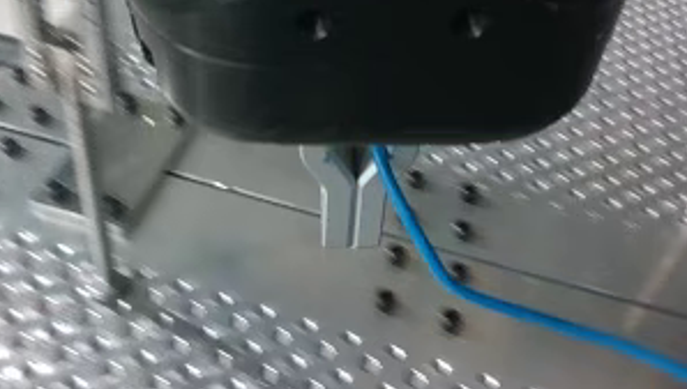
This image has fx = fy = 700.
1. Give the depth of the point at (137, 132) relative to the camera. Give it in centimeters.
Depth: 38.6 cm.
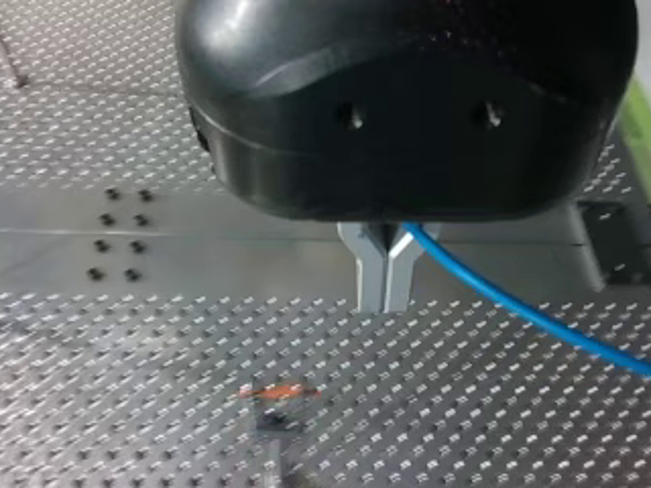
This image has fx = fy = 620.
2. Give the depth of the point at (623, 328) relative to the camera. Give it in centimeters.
Depth: 53.7 cm.
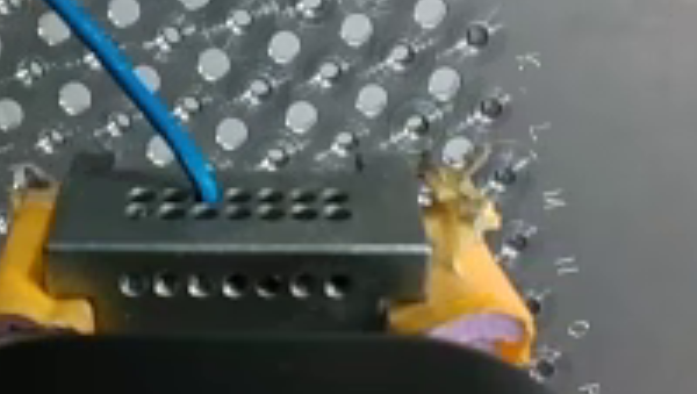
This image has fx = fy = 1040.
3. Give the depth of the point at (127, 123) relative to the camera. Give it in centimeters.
Depth: 28.7 cm.
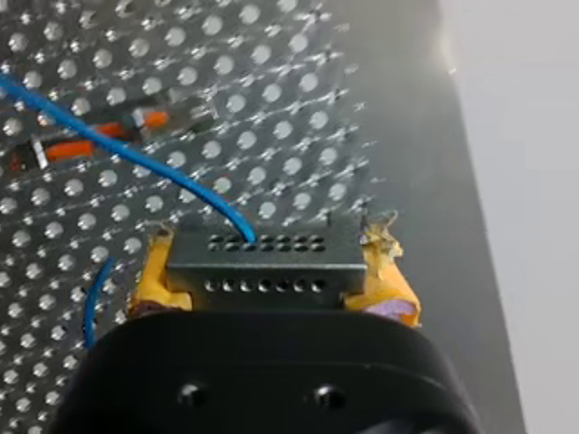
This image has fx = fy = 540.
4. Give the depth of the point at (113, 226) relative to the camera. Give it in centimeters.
Depth: 30.2 cm.
